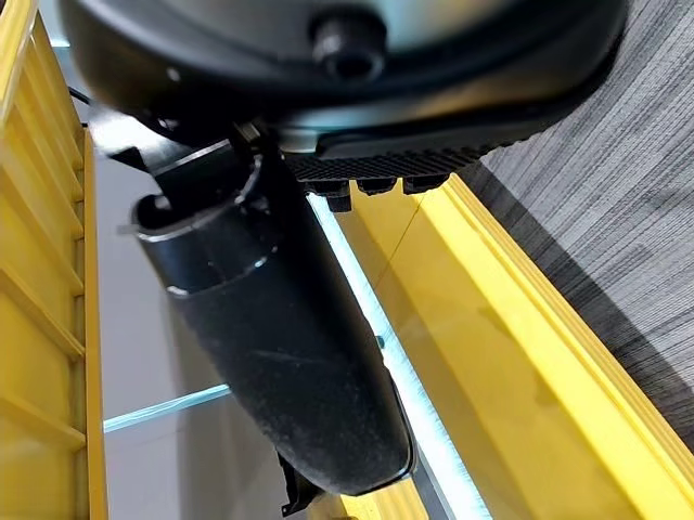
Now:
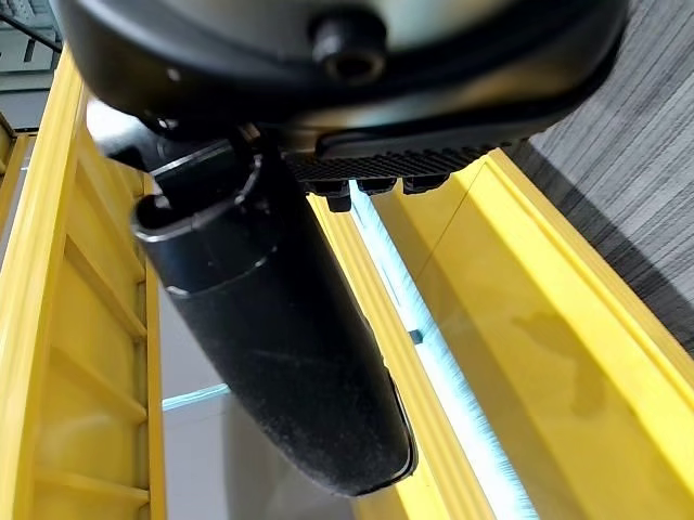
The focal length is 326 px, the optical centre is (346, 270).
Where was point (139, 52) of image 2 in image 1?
on the gripper
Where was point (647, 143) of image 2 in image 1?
[581, 162]
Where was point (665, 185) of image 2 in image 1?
[597, 202]
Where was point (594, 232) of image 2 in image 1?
[536, 245]
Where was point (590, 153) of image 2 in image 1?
[531, 170]
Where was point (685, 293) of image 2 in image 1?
[618, 302]
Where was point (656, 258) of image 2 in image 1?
[591, 269]
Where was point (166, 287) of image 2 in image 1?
on the gripper
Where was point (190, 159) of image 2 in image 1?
on the gripper
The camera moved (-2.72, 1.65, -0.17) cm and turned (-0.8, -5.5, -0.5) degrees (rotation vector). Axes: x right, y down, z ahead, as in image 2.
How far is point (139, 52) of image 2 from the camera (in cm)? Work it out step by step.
Match in image 1: it moves with the camera, so can't triangulate
Depth by eye ≈ 4.1 cm
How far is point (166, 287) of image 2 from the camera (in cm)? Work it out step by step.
Match in image 1: it moves with the camera, so can't triangulate
Depth by eye ≈ 5.8 cm
